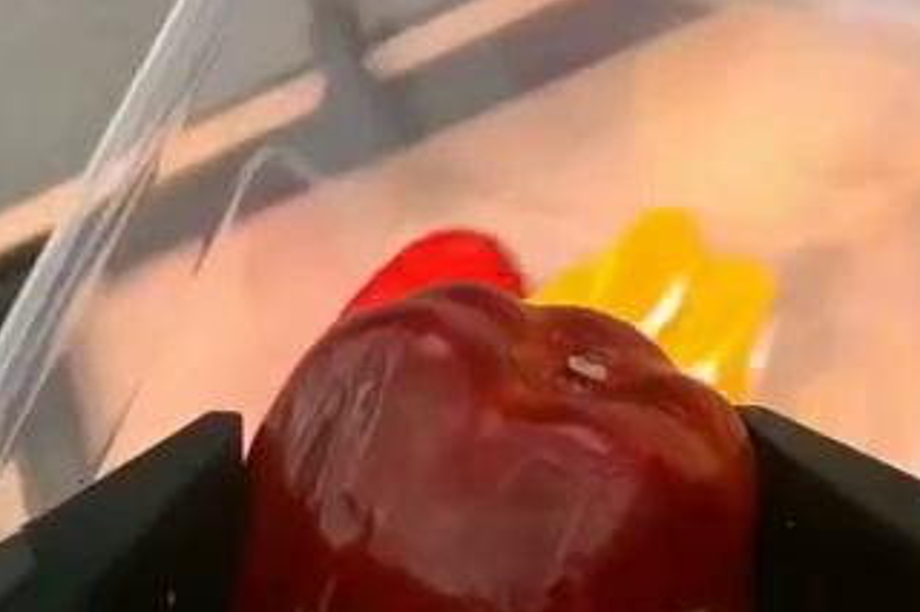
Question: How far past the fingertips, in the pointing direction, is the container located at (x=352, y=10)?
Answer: 17.0 centimeters

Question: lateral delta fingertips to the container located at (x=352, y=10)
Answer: left by 2.7 centimeters

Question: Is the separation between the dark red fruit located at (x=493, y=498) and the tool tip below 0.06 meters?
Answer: yes

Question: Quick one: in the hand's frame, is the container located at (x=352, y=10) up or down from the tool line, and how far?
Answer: up by 3.6 centimeters

